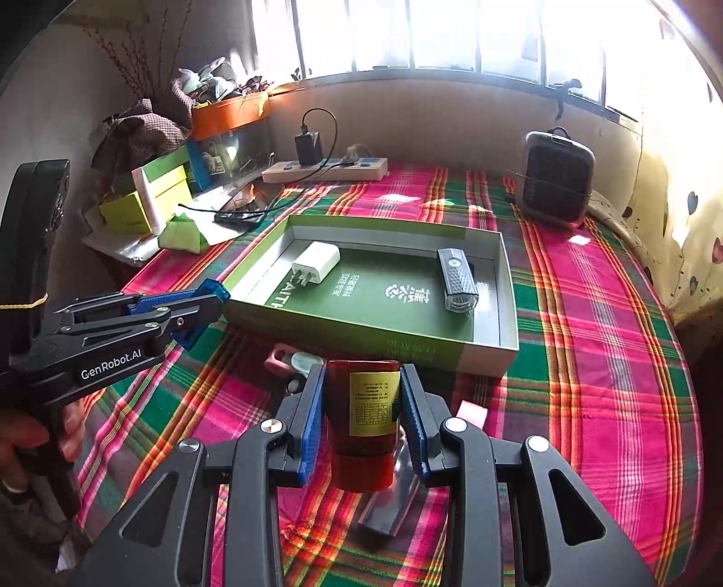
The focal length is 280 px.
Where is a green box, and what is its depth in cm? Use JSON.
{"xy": [400, 319], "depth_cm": 22.7}
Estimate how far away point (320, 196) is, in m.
0.434
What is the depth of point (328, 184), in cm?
47.1
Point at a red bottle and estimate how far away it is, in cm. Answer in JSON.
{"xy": [360, 390], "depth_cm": 9.6}
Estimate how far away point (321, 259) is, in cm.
26.2
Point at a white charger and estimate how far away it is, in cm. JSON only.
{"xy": [320, 258], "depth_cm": 26.4}
